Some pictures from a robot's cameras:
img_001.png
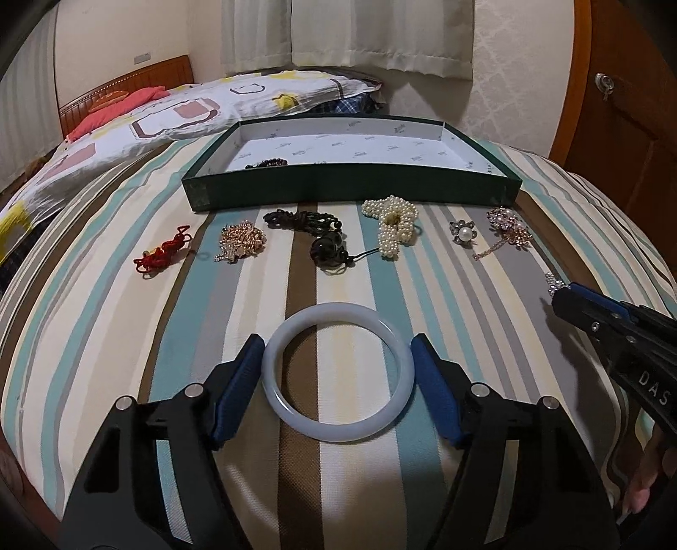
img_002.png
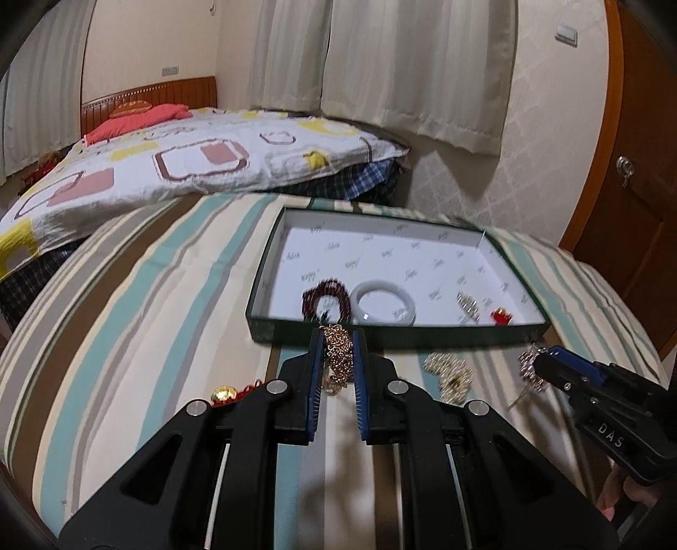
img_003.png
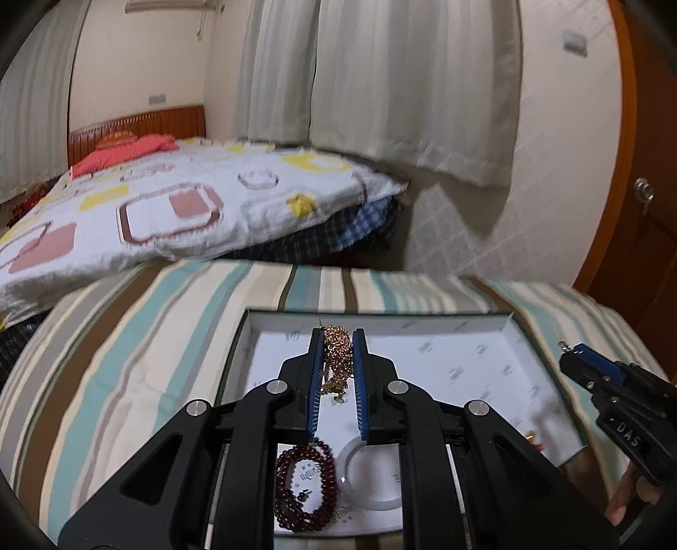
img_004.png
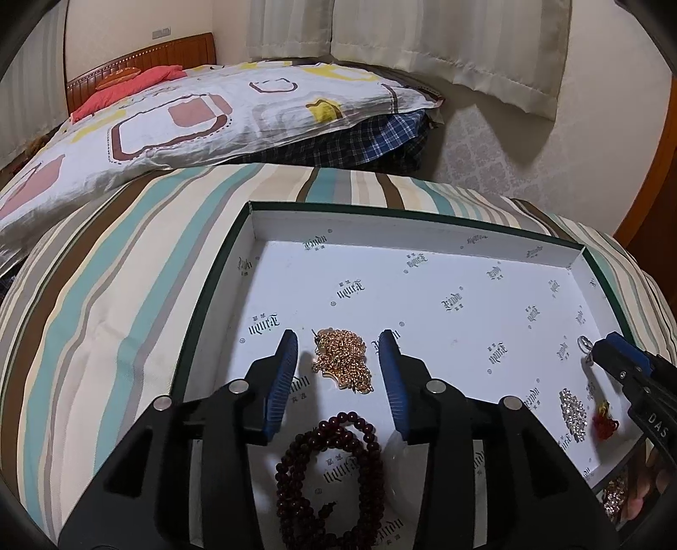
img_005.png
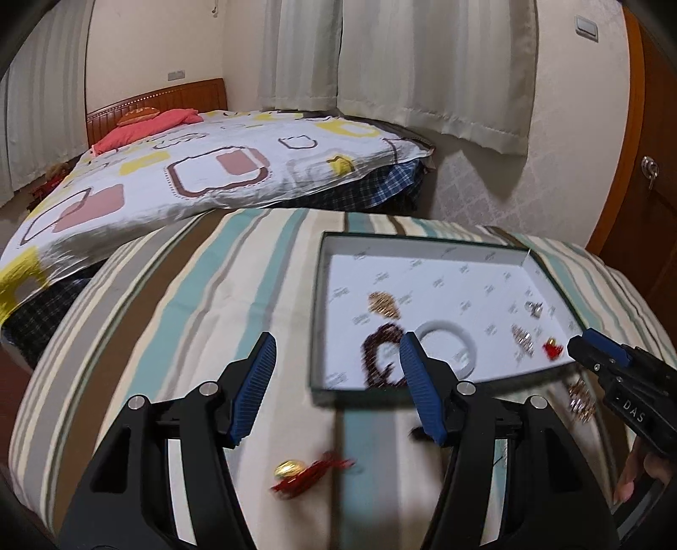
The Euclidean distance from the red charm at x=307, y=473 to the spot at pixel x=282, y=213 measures 0.40 metres.
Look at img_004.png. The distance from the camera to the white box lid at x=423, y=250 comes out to 0.19 metres.
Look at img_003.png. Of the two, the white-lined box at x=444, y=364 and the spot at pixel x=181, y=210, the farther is the spot at pixel x=181, y=210.
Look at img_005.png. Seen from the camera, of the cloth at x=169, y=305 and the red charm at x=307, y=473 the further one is the cloth.
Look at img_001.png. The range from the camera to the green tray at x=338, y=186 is 0.21 metres.
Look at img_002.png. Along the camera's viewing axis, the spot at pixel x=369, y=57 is 0.78 metres out.
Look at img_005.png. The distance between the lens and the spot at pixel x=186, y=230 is 0.39 metres.
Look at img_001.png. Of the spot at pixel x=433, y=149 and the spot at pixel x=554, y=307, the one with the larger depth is the spot at pixel x=433, y=149.
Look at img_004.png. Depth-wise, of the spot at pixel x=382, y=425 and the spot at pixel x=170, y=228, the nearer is the spot at pixel x=382, y=425.
